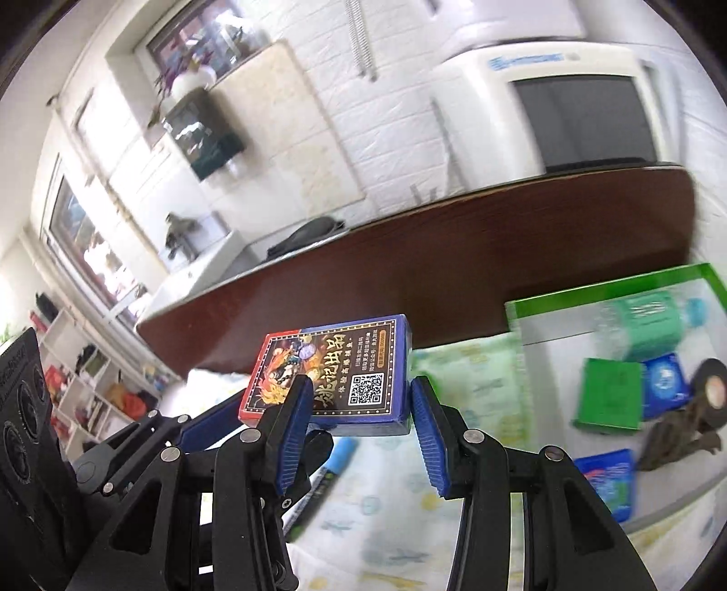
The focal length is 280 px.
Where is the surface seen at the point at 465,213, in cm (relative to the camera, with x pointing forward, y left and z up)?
(18.5, -7.6, 7.0)

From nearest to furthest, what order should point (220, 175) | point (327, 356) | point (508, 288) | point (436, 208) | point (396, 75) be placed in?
point (327, 356) → point (436, 208) → point (508, 288) → point (396, 75) → point (220, 175)

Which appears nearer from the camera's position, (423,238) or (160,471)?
(160,471)

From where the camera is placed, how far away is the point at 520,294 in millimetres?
225

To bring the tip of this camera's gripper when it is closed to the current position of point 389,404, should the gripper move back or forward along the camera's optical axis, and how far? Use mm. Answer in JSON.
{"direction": "back", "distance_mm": 21}

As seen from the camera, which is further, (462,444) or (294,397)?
(294,397)

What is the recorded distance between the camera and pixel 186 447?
10.6 cm

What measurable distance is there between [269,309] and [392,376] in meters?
0.210

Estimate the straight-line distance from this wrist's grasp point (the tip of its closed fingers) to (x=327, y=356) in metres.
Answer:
0.023

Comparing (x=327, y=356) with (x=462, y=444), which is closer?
(x=462, y=444)

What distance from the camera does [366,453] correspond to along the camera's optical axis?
0.801ft

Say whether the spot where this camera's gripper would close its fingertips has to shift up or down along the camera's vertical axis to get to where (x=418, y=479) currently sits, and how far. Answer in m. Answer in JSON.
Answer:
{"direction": "down", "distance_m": 0.108}

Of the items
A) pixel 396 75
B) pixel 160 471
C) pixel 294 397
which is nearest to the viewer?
pixel 160 471

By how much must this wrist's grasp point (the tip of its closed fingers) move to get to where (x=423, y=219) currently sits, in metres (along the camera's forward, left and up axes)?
(0.067, -0.044, 0.103)

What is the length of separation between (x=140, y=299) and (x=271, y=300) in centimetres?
138.8

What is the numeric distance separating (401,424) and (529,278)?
0.600ft

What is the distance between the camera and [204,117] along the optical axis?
1.598 ft

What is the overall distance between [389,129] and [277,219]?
0.406 m

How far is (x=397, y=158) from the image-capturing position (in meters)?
0.613

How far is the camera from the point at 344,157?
62.4cm

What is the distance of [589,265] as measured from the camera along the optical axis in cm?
18.7

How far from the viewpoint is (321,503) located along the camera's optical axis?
220mm

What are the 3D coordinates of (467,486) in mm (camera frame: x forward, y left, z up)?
(62, -29, -48)

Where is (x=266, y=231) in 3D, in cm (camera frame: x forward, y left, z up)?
(79.8, 28.7, 24.0)

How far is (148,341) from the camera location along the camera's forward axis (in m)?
0.420

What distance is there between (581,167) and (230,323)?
0.396 metres

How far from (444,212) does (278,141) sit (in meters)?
0.610
